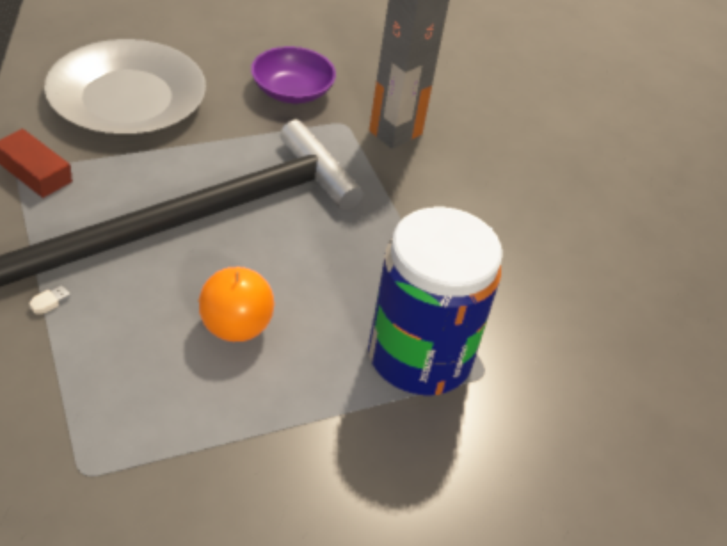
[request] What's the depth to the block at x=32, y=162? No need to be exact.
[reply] About 88 cm from the camera.
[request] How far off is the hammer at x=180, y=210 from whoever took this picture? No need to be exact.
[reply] About 86 cm from the camera.
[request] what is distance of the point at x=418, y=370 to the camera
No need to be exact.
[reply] Estimated at 75 cm.
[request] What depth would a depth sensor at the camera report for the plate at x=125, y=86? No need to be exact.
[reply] Approximately 101 cm.
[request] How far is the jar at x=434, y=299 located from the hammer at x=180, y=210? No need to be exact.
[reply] Straight line: 28 cm.
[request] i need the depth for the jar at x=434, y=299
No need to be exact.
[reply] That's 70 cm.
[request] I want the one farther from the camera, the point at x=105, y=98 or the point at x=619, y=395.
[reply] The more distant is the point at x=105, y=98.
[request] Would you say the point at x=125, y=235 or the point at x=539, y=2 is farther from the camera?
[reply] The point at x=539, y=2 is deeper.
